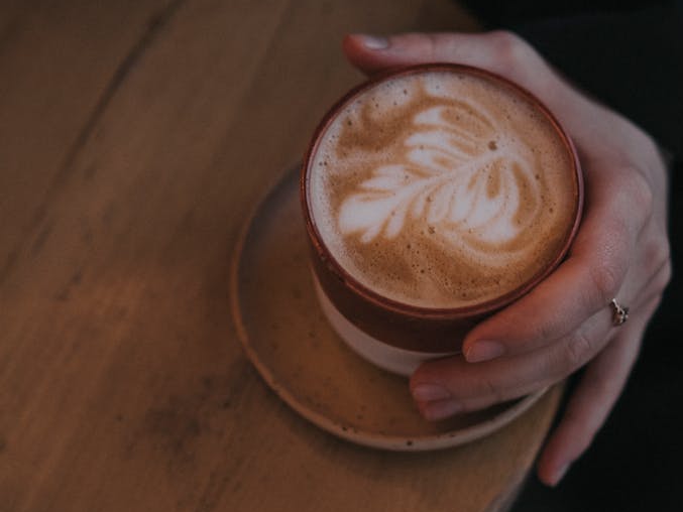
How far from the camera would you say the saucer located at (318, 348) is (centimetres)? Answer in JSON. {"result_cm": 38.2}
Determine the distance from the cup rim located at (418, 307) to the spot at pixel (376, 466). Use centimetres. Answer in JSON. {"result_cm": 7.9}
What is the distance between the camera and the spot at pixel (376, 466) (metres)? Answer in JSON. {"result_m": 0.368}
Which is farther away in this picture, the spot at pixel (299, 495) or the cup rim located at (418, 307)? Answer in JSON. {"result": "spot at pixel (299, 495)"}
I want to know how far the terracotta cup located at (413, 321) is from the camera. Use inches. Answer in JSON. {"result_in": 12.6}
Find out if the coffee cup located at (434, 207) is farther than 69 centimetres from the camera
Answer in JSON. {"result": false}
